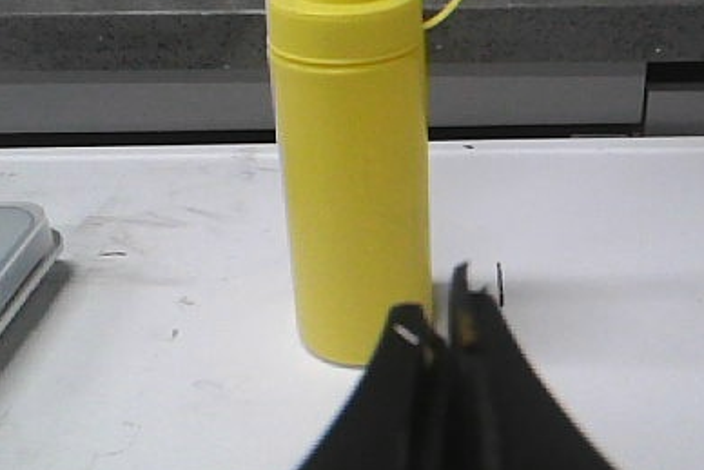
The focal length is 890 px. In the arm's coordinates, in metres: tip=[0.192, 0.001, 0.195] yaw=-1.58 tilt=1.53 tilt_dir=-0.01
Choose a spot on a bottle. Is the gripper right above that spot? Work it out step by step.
Bottle: pixel (347, 182)
Spot straight below the gripper: below the picture
Gap right in the picture ≈ -0.042 m
Gap up in the picture ≈ 0.220 m
Picture right, in the arm's axes = (cos(yaw), sin(yaw)) = (cos(-1.58), sin(-1.58)) = (-0.009, -1.000)
Picture up, in the arm's axes = (-sin(yaw), cos(yaw)) = (1.000, -0.009)
Move = gap right * picture right + gap up * picture up = -0.042 * (-0.009, -1.000) + 0.220 * (1.000, -0.009) = (0.220, 0.040) m
New position = tip + move = (0.192, 0.001) + (0.220, 0.040) = (0.412, 0.041) m
Distance to move = sqrt(0.220^2 + 0.040^2) = 0.224 m
Lined up (within 0.02 m)? 0.224 >= 0.02, so no
